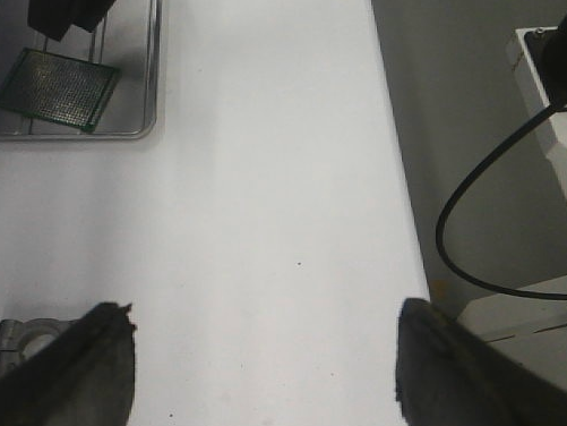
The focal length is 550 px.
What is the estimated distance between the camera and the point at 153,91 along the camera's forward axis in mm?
414

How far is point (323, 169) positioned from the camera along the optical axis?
1.308 ft

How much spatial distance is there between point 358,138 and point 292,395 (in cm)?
18.9

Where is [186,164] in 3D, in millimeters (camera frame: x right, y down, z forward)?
(-69, -34, 392)

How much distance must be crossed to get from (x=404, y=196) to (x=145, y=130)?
0.625 feet

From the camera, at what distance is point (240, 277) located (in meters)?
0.36

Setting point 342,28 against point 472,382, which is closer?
point 472,382

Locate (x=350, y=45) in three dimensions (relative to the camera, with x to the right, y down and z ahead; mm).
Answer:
(54, -135, 452)

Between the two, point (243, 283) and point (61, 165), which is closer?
point (243, 283)

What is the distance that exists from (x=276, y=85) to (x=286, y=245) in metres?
0.13

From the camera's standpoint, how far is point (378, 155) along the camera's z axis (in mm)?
407

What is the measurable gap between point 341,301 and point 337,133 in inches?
5.10

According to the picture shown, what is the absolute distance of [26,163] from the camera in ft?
1.25

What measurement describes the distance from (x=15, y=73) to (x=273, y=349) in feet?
0.92

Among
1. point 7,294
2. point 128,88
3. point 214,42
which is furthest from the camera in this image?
point 214,42

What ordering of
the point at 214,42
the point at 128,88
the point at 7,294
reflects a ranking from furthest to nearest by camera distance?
the point at 214,42, the point at 128,88, the point at 7,294

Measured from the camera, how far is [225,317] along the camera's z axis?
34.5cm

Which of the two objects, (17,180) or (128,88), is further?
(128,88)

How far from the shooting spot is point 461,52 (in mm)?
1393

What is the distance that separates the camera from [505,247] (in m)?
1.15

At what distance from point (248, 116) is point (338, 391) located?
0.672 feet

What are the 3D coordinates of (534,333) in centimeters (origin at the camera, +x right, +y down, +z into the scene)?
(31.8, 15.3, 72.6)

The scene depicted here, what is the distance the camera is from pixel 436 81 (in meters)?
1.35
